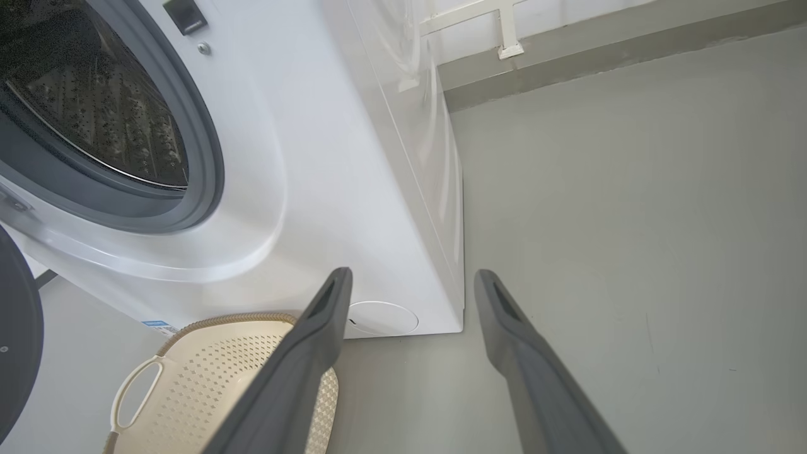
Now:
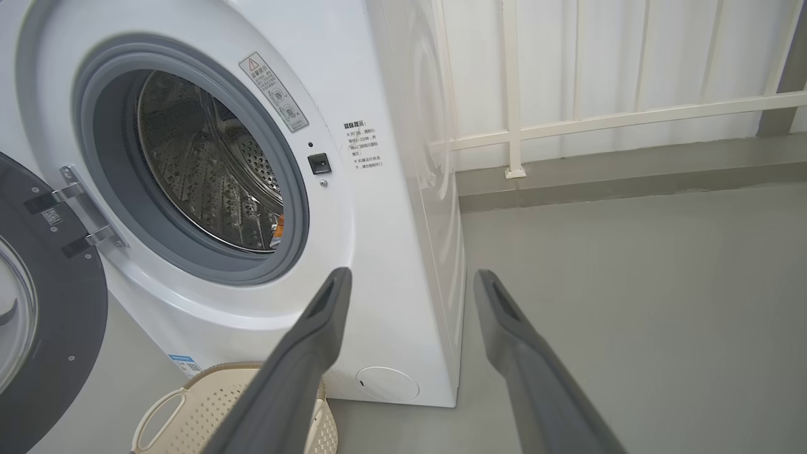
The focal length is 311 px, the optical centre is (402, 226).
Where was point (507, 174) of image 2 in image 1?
[500, 53]
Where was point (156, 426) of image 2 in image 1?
[136, 399]
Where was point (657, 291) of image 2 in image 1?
[694, 165]
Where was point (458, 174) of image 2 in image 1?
[440, 67]
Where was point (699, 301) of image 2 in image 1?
[746, 169]
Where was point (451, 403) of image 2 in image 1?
[458, 328]
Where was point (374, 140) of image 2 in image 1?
out of view
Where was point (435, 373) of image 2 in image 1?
[434, 298]
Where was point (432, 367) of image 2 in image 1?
[428, 292]
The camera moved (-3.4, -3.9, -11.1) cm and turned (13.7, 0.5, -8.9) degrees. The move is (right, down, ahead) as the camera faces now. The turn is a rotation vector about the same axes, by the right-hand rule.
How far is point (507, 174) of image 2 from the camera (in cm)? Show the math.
Match in image 1: (500, 53)
Lens distortion: small
With the camera's turn undone = (500, 53) rotated by (-13.7, -0.5, 8.9) degrees = (506, 155)
Parallax in y = 155 - 174 = -19 px
Pixels from centre = 155 - 226 = -71 px
Depth = (focal length * move down - pixels from centre * move ahead) / parallax = (311 * (-3.9) - (-71) * (-11.1)) / (-19) = (-1212.9 - 788.1) / (-19) = -2001 / (-19) = 105.3 cm
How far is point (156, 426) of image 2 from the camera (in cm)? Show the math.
Match in image 1: (136, 399)
Lens distortion: too large to triangulate
Depth by eye ≈ 46.6 cm
